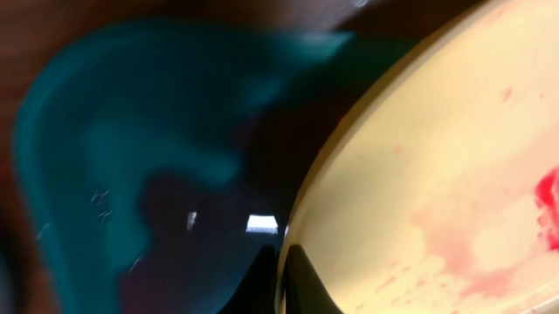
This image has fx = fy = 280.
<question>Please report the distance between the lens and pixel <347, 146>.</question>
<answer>9.0 centimeters</answer>
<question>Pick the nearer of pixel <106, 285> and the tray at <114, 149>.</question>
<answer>the tray at <114, 149></answer>
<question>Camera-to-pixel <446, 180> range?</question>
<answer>10.3 centimeters</answer>
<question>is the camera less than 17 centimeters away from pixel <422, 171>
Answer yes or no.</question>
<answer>yes</answer>
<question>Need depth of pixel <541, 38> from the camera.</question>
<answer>8.6 centimeters</answer>
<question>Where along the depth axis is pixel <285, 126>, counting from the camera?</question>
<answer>10.4 centimeters</answer>
